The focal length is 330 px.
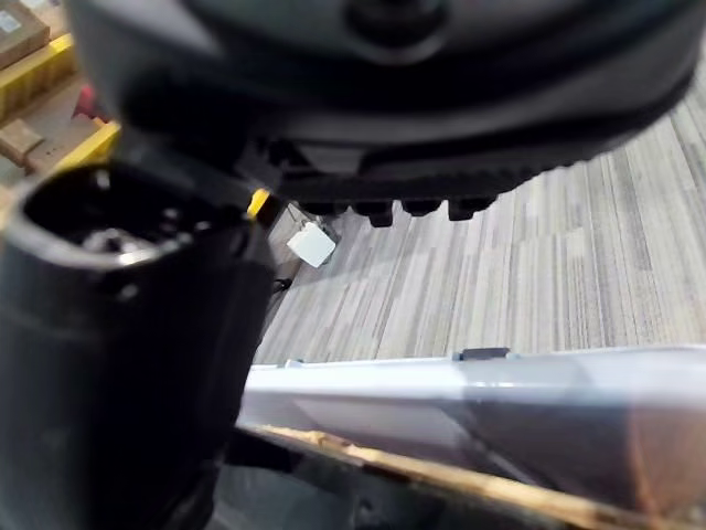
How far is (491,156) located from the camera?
57 millimetres

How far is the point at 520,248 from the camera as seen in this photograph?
2.672 ft

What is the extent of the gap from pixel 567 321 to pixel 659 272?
0.175 meters

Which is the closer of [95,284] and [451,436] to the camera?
[95,284]

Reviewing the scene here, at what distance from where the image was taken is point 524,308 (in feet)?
2.392

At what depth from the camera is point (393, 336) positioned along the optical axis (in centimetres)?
91.8

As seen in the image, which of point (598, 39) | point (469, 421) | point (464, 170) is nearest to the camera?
point (598, 39)

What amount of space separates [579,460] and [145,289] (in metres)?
0.122

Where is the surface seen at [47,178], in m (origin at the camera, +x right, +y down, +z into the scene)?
(-0.044, -0.013, 0.046)

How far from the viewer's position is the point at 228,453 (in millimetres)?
90

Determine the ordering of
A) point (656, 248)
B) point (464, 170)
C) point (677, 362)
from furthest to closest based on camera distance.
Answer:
1. point (656, 248)
2. point (677, 362)
3. point (464, 170)

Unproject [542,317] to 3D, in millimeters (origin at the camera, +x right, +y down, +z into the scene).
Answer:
(380, 94, 693)

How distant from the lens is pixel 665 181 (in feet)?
2.231

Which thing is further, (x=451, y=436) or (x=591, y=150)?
(x=451, y=436)

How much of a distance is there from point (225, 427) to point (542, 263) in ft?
2.686

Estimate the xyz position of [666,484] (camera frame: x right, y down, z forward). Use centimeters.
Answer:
(8.2, 5.7, 8.7)

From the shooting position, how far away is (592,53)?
42 millimetres

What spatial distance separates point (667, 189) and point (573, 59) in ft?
2.881

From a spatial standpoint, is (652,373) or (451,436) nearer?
(652,373)

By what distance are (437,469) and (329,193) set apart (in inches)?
3.70

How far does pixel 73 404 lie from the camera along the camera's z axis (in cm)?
4.8

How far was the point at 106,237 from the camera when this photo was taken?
4.6cm

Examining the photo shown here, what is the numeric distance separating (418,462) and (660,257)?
0.746 metres
